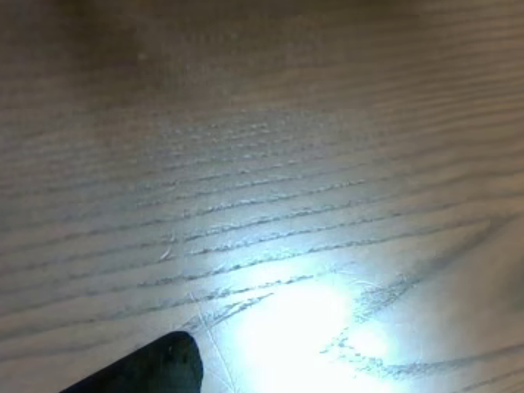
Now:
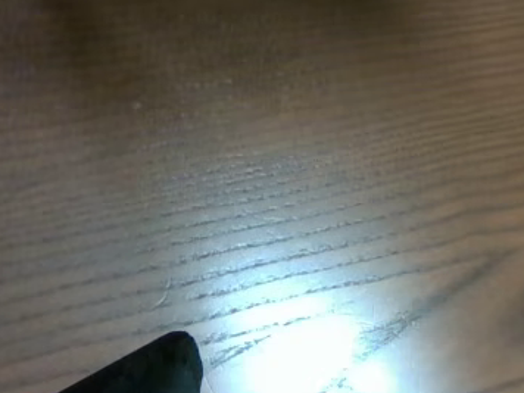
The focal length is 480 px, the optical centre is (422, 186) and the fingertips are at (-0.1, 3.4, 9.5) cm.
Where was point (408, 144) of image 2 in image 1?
[413, 105]
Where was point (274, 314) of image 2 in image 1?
[277, 272]
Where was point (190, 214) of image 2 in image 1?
[195, 168]
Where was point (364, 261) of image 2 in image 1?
[366, 221]
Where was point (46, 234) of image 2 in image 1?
[52, 184]
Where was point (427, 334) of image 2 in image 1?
[429, 297]
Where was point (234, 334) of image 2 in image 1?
[237, 291]
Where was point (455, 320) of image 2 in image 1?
[457, 283]
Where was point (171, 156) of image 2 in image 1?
[176, 109]
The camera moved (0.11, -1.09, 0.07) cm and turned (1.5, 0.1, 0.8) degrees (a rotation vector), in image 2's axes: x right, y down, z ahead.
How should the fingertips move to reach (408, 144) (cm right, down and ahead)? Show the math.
Same point in image 1: (413, 105)
Lens distortion: small
With the camera's turn undone = (413, 105) rotated by (-1.5, -0.1, -0.8) degrees = (411, 118)
Parallax in y = 118 - 144 = -26 px
Pixels from centre = 118 - 186 = -68 px
Depth = (focal length × move down - pixels from centre × move ahead) / parallax = (480 × (-1.09) - (-68) × 0.07) / (-26) = (-523.2 - (-4.76)) / (-26) = -518.44 / (-26) = 19.9 cm
Right of the camera = (x - centre x) × depth / focal length = (408 - 422) × 19.9 / 480 = -0.6 cm
Down from the camera = (y - centre y) × depth / focal length = (144 - 186) × 19.9 / 480 = -1.7 cm
From the fingertips = (right, down, depth) - fingertips = (-0.6, -1.7, 19.9) - (-0.1, 3.4, 9.5) = (-0.5, -5.1, 10.4) cm
If I closed now, would that point be between the fingertips? no
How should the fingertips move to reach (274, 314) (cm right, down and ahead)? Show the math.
Same point in image 1: (277, 272)
Lens distortion: small
With the camera's turn undone = (277, 272) rotated by (-1.5, -0.1, -0.8) degrees = (277, 287)
Parallax in y = 287 - 314 = -27 px
Pixels from centre = 287 - 186 = 101 px
Depth = (focal length × move down - pixels from centre × move ahead) / parallax = (480 × (-1.09) - 101 × 0.07) / (-27) = (-523.2 - 7.07) / (-27) = -530.27 / (-27) = 19.6 cm
Right of the camera = (x - centre x) × depth / focal length = (274 - 422) × 19.6 / 480 = -6.0 cm
Down from the camera = (y - centre y) × depth / focal length = (314 - 186) × 19.6 / 480 = 5.2 cm
From the fingertips = (right, down, depth) - fingertips = (-6.0, 5.2, 19.6) - (-0.1, 3.4, 9.5) = (-5.9, 1.8, 10.1) cm
If I closed now, would that point be between the fingertips? no
